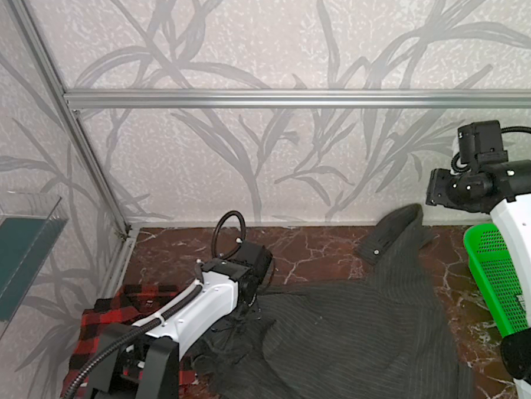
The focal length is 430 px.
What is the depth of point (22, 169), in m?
0.875
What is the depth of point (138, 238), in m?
1.233
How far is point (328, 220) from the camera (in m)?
1.290
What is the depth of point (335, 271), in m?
1.150
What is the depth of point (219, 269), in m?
0.691
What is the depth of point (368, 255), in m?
1.176
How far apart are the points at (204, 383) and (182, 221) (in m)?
0.538
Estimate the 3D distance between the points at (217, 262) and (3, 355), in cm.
47.1
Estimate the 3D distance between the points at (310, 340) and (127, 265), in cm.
55.3
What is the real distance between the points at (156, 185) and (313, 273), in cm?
49.2
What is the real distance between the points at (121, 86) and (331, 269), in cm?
65.6
